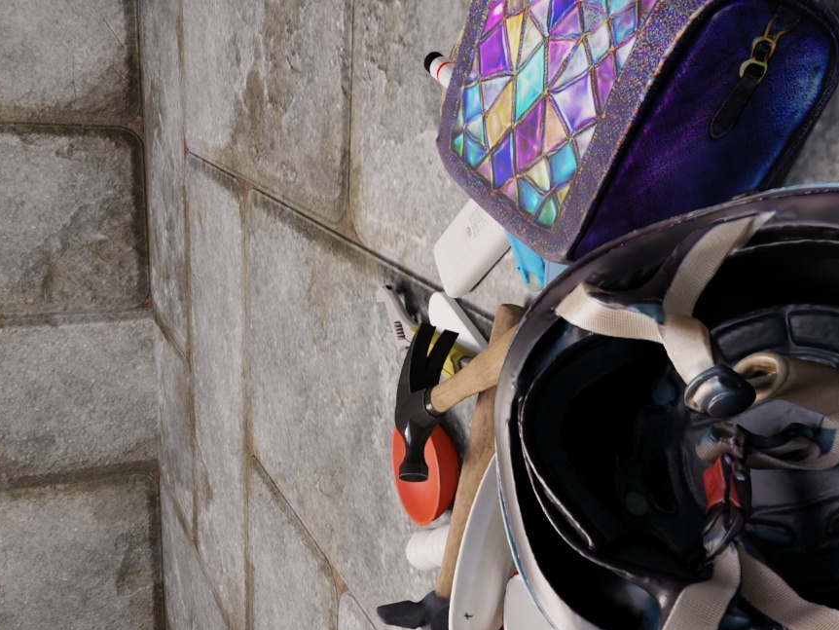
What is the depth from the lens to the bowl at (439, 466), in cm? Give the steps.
Edge pixels: (437, 424), (437, 518)
Actual span parallel to the image plane ≈ 10.1 cm
Span in pixels = 518 - 424 = 94 px
Focal length ≈ 890 px
Distance from the camera = focal length · actual span / span in pixels = 890 · 10.1 / 94 = 95.6 cm
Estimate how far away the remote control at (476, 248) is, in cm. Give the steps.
Edge pixels: (500, 224), (443, 289)
Actual span parallel to the image plane ≈ 8.0 cm
Span in pixels = √((500 - 443)² + (289 - 224)²) = 86 px
Distance from the camera = focal length · actual span / span in pixels = 890 · 8.0 / 86 = 82.8 cm
